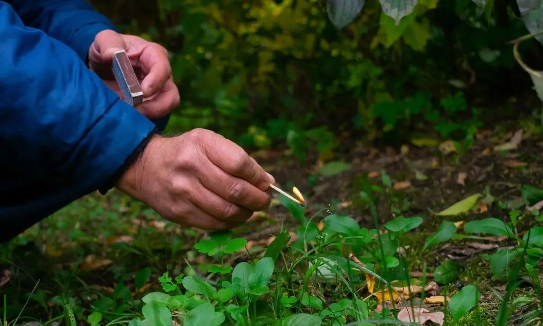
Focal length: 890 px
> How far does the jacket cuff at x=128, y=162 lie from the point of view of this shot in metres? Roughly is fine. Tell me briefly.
0.84 m, roughly.
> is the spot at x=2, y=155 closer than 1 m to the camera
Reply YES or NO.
YES
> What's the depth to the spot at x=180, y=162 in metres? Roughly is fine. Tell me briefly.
Close to 0.81 m.
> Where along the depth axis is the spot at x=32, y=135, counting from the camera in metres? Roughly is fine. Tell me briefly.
0.82 m.
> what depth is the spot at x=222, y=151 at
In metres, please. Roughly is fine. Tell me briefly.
The spot at x=222, y=151 sits about 0.80 m away.
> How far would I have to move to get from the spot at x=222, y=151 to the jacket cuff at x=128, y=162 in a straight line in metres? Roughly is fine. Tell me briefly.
My estimate is 0.10 m.
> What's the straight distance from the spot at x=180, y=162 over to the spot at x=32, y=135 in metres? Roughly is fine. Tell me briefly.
It's about 0.14 m.
